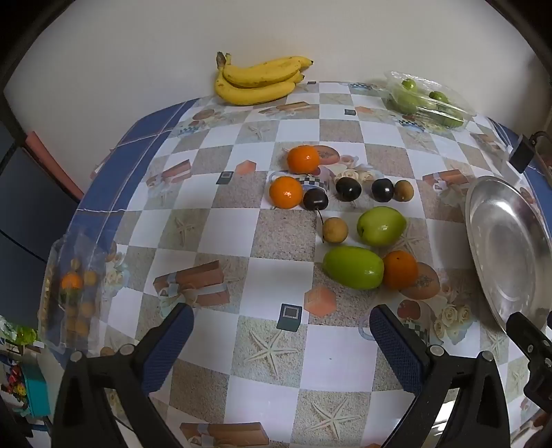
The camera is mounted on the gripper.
If pixels are streamed from the bottom row upward, does the green mango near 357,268 arrive after the yellow fruit near 259,75?

no

If the arm drove the camera straight at either of the yellow fruit near 259,75 or the green mango at the same speed, which would leave less time to stop before impact?

the green mango

Sweeping the green mango closer to the yellow fruit near 259,75: fingers go on which side of the green mango, left or right, in the camera view?

right

If a robot used the green mango's position as its estimate of where the yellow fruit near 259,75 is, which way would that estimate be off in the image, right or left?

right

Moving straight at a fixed speed, which of the green mango or the yellow fruit near 259,75 would take the camera more seconds to touch?

the yellow fruit

After applying np.flipud to the image, which would appear higher, the yellow fruit near 259,75 or the small tan fruit near 334,229?

the small tan fruit

